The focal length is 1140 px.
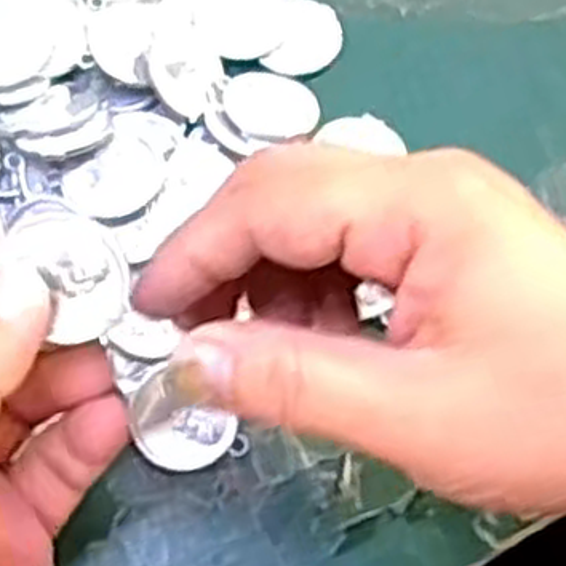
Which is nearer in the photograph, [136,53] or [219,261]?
[219,261]

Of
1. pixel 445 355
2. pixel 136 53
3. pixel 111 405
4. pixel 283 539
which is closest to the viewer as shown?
pixel 445 355

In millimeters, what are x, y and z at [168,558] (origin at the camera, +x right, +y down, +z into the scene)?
(-30, 73, 307)

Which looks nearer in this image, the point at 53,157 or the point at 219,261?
the point at 219,261

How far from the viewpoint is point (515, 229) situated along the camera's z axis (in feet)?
0.743

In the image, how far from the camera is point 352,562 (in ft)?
1.015

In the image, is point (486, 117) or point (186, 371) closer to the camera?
point (186, 371)

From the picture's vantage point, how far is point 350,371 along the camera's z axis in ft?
0.750

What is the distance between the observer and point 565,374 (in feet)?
0.721

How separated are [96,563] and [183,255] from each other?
4.03 inches

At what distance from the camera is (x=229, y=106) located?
1.137 feet

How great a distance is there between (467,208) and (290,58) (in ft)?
0.490

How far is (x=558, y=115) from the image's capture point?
36.7 centimetres

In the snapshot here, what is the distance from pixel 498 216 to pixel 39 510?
0.411ft

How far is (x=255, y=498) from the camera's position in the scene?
313 mm

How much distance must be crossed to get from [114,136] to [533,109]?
13.4 cm

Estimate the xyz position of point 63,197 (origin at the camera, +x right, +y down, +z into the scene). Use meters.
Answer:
(-0.062, -0.024, 0.320)

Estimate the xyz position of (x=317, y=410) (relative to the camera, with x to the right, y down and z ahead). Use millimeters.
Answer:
(7, 25, 231)

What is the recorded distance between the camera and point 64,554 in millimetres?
305

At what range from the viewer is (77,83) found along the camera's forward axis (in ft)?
1.120

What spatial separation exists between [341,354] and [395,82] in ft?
0.508

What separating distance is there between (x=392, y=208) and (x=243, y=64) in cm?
14.2

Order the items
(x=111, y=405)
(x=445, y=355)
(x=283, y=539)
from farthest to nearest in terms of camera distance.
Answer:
(x=283, y=539) > (x=111, y=405) > (x=445, y=355)
